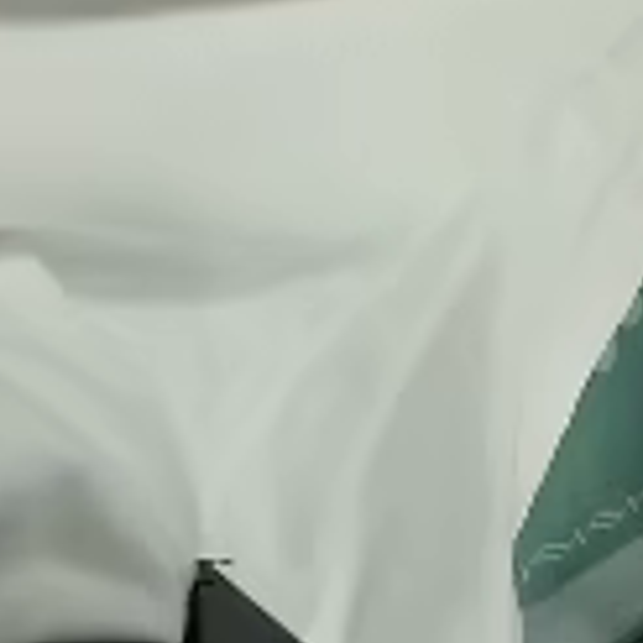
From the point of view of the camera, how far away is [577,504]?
407 millimetres

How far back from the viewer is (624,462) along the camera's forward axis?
0.423 meters

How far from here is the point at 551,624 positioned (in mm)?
421

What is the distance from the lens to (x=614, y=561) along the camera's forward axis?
0.442 metres

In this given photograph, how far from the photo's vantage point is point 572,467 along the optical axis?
395mm
